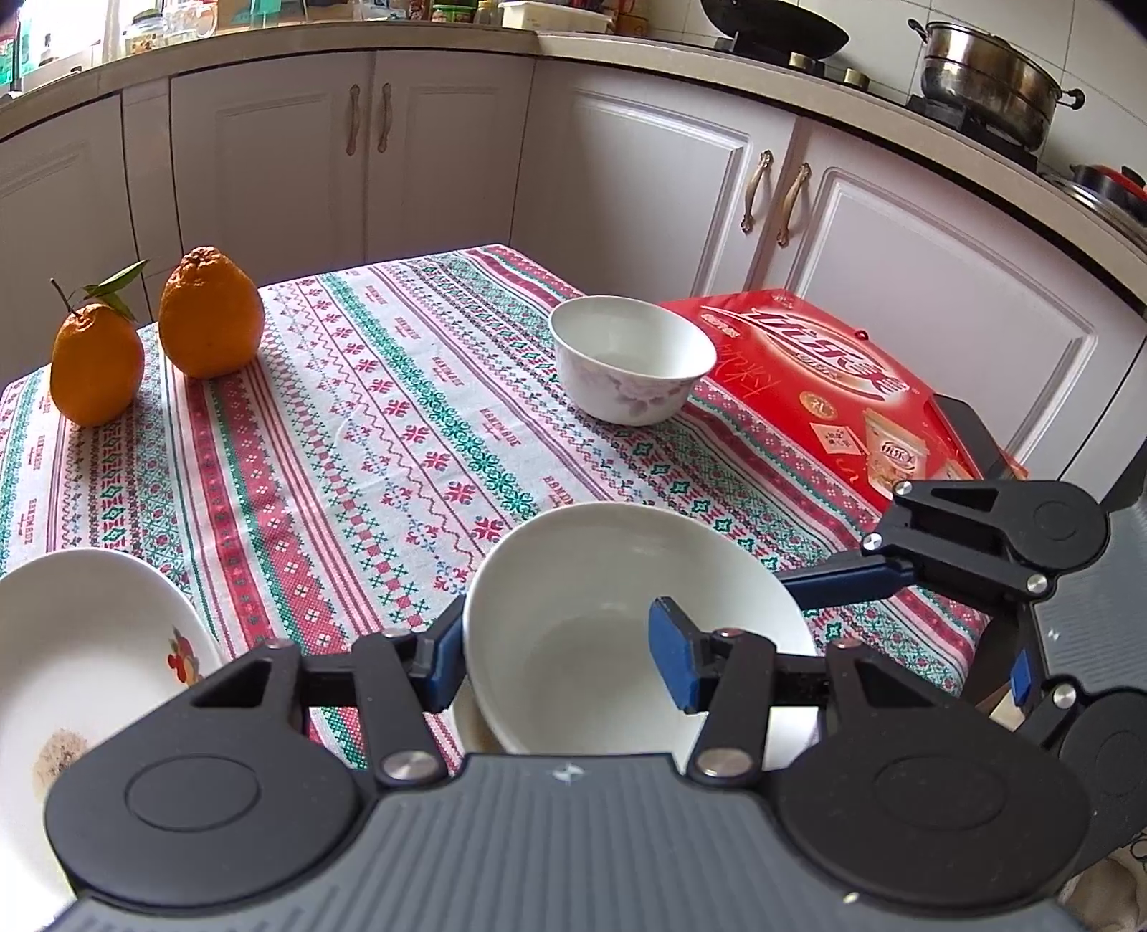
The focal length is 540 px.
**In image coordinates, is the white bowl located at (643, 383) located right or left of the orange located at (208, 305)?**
Right

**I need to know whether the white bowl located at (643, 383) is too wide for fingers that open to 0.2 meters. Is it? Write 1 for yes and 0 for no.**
0

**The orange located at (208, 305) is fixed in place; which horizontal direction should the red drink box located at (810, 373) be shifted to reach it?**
Left

